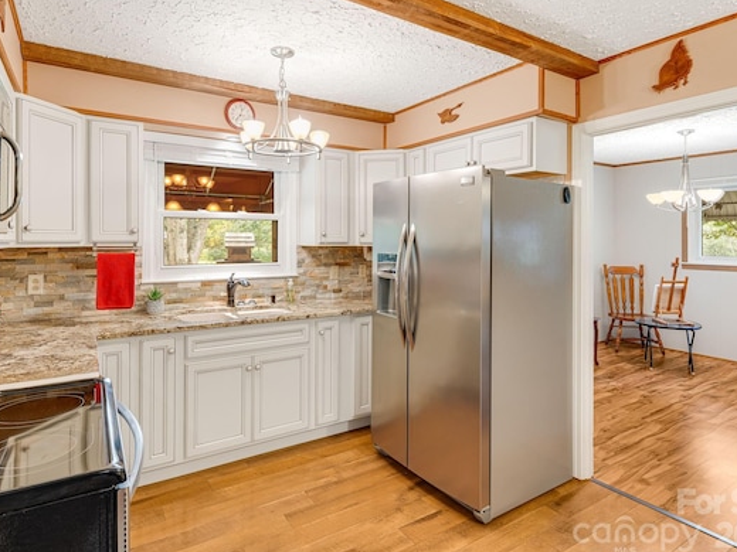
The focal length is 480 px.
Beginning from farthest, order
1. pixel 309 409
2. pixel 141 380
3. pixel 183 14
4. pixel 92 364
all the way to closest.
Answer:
1. pixel 309 409
2. pixel 141 380
3. pixel 183 14
4. pixel 92 364

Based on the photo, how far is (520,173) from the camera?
2823 millimetres

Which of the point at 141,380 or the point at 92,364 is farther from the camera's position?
the point at 141,380

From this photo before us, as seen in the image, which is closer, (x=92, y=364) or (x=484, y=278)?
(x=92, y=364)

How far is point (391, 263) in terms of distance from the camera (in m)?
2.90

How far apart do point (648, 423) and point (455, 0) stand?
324cm

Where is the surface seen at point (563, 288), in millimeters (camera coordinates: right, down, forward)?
(1079, 66, 2660)

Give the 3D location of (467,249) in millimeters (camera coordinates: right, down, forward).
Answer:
(477, -127, 2323)

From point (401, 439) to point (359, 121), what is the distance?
2.39 meters

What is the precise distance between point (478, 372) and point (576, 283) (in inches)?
35.5

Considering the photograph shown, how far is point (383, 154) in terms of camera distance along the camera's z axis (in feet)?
12.0

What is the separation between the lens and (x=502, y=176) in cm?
229

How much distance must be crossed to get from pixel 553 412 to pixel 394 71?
7.11 ft

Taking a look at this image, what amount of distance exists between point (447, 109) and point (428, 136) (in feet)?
0.82

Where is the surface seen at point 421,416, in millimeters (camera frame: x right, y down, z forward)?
(294, 779, 2670)

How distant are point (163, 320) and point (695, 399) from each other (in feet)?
14.0

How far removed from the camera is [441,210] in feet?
8.13

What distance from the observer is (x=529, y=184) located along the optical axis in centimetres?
242

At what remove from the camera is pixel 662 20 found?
2180 mm

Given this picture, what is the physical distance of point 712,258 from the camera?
217 inches

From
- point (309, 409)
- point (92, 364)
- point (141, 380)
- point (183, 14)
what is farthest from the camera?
point (309, 409)

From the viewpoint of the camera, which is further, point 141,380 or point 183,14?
point 141,380

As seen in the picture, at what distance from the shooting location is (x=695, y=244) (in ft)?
18.3
